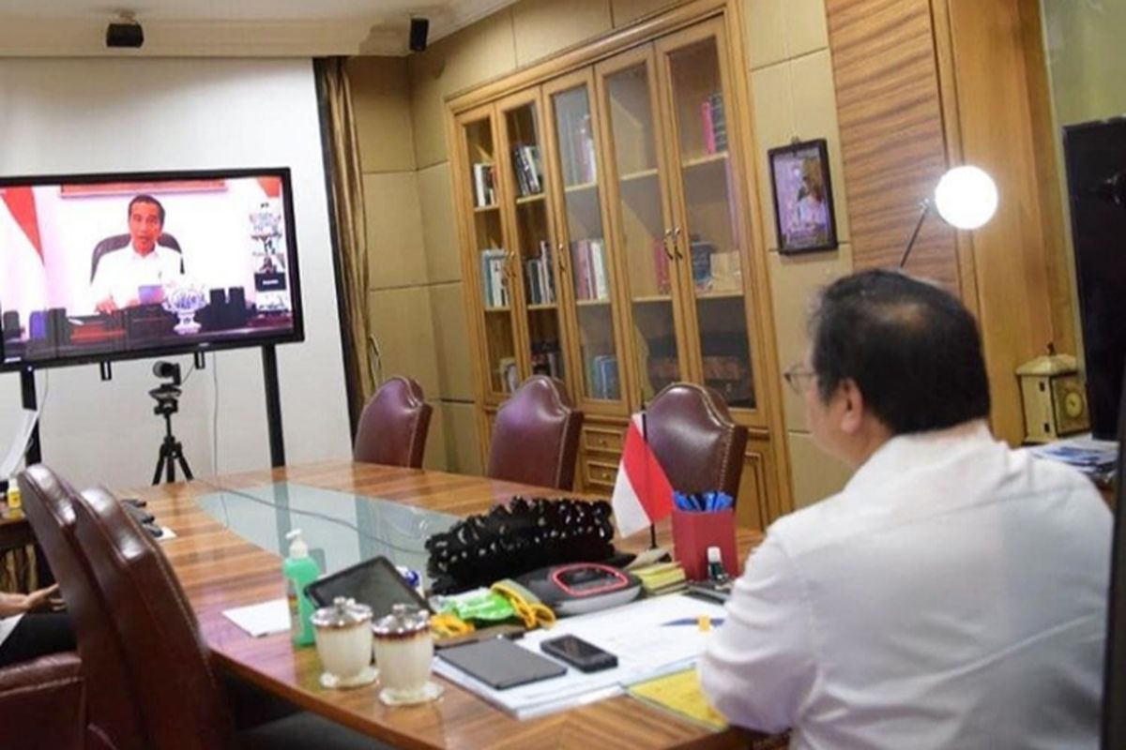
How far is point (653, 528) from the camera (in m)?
2.352
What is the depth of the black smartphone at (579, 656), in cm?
167.9
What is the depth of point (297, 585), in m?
1.933
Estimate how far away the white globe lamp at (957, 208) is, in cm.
308.4
